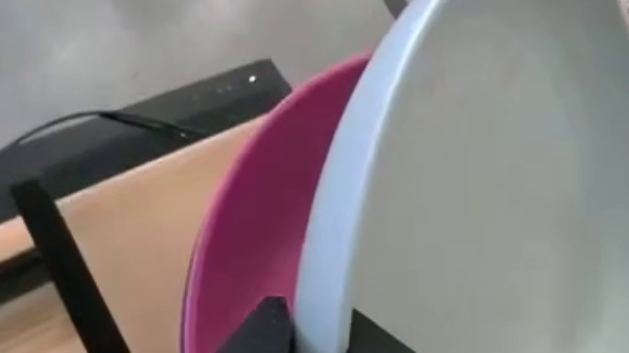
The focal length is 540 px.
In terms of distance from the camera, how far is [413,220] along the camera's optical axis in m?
0.129

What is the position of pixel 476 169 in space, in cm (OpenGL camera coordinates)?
(4.2, 0.2, -14.6)

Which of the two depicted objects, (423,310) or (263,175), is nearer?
(423,310)

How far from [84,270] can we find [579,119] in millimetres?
159

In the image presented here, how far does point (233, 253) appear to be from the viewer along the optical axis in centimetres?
16.4

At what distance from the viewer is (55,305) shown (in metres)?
0.305

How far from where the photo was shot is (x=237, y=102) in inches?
31.71

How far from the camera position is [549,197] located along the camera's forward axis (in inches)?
6.76

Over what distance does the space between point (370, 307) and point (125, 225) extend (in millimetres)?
113

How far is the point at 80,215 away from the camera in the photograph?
0.190 metres

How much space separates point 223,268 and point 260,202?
24mm

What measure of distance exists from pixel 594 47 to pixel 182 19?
138.0cm

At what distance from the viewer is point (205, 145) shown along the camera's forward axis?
0.217 m

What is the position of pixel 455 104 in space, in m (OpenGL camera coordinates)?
(0.033, 0.017, -0.136)

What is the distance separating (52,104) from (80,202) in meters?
1.177

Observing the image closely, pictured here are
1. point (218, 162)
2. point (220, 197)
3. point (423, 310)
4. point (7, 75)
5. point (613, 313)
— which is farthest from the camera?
point (7, 75)

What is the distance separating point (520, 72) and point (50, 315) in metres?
0.282

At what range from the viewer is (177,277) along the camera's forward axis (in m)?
0.195

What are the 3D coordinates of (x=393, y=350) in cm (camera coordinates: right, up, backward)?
(1.1, -2.6, -7.9)

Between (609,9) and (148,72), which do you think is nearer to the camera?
(609,9)

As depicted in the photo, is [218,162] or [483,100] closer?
[483,100]

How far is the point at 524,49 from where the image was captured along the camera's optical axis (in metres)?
0.151

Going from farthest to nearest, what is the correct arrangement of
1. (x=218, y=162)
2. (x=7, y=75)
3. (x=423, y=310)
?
1. (x=7, y=75)
2. (x=218, y=162)
3. (x=423, y=310)
